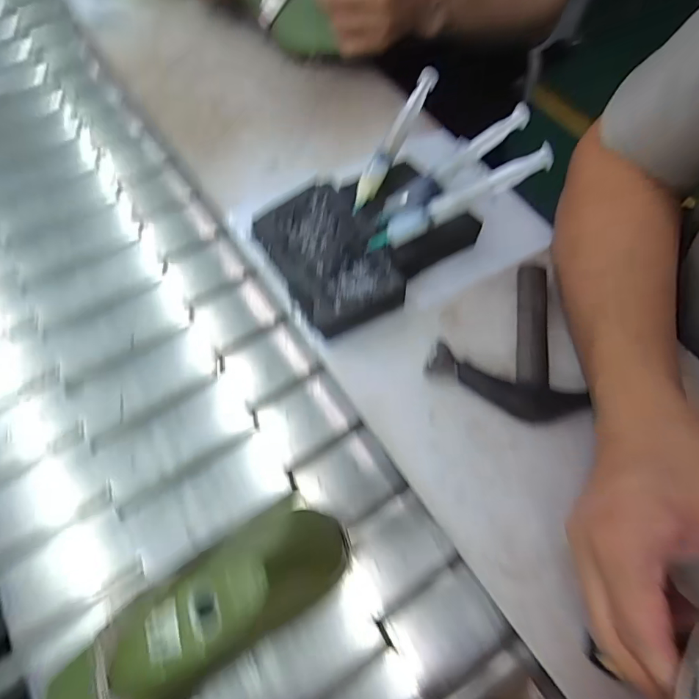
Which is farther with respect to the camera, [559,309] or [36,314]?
[36,314]

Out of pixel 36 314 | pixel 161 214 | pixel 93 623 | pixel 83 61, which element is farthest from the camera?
pixel 83 61

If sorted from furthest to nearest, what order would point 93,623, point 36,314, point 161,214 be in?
point 161,214
point 36,314
point 93,623

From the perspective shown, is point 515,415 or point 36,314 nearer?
point 515,415

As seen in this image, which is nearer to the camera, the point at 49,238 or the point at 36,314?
the point at 36,314

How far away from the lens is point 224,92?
461 millimetres

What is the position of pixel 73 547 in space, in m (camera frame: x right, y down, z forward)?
(-0.217, 0.156, 0.328)

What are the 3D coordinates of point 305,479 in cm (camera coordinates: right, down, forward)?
(-3.7, 10.9, 34.9)

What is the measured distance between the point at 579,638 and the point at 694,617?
0.213 feet

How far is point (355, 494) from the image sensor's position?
0.345 meters

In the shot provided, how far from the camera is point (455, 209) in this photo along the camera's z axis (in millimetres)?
316

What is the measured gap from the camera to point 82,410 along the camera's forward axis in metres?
0.367

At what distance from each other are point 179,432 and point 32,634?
0.169 metres

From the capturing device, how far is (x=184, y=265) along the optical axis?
0.434 meters

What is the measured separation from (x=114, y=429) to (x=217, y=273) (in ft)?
0.581

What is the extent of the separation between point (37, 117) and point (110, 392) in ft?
1.504

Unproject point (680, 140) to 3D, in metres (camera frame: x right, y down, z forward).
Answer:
(0.232, -0.146, 0.292)

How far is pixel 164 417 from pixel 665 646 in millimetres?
365

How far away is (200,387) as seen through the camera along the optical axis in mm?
381

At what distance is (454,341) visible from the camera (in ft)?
1.117

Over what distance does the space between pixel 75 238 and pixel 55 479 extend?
26.0 centimetres

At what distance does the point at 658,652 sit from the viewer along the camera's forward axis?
0.191 meters

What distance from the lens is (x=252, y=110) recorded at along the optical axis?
45.1cm
